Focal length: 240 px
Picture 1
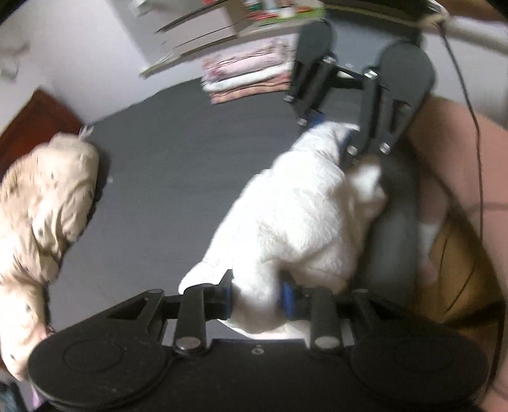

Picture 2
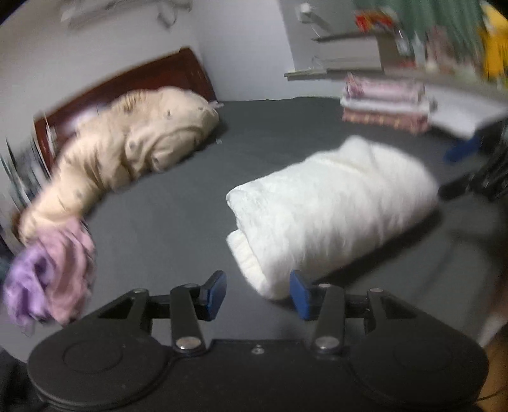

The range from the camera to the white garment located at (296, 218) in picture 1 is 6.1 in.
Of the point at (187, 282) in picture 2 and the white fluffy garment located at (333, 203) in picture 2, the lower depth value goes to the white fluffy garment located at (333, 203) in picture 2.
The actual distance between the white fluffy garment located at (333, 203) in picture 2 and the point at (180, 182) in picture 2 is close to 17.9 in.
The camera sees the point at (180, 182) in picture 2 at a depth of 22.6 in.
